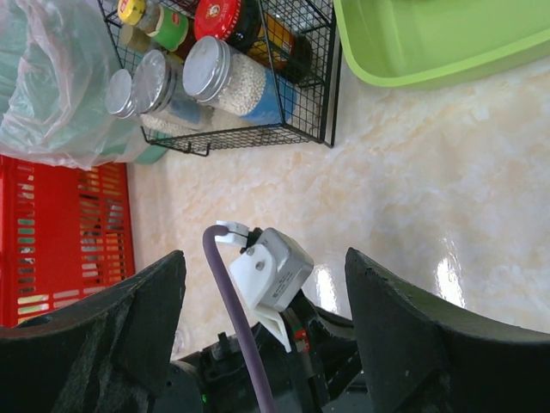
In the gripper's forward direction, the gap from the tips to the lime green plastic tub near (400,43) measures 0.31 m.
I need to move sideways to line up with the red-lidded jar near (229,21), and the move is 0.04 m left.
The gap between the jaw tips and the rack near (310,17) is about 0.37 m.
The distance between the lens and the red-lidded jar near (229,21) is 0.32 m.
